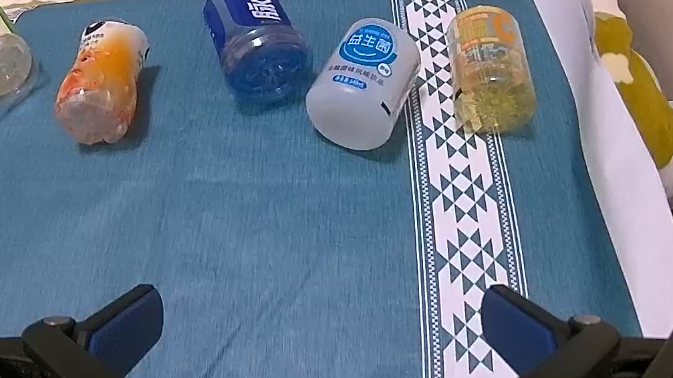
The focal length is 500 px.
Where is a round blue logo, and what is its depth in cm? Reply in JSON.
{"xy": [369, 46], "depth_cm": 32.1}
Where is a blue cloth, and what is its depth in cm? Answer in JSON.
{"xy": [276, 242], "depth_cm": 31.3}
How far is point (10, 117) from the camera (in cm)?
37.8
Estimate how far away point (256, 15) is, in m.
0.339
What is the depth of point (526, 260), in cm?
29.9
